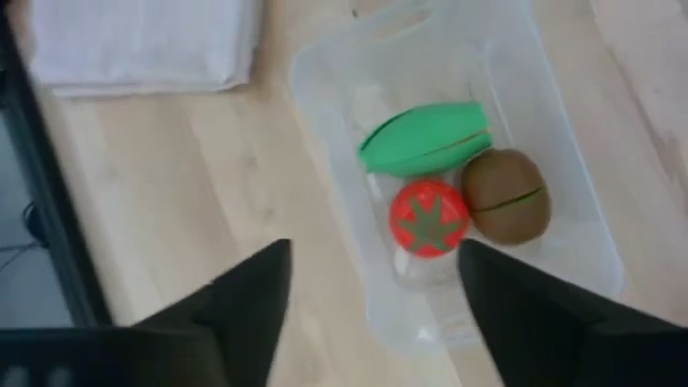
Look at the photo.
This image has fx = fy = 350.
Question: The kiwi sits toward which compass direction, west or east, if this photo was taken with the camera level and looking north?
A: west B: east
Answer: B

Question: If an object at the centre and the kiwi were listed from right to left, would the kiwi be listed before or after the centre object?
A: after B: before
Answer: B

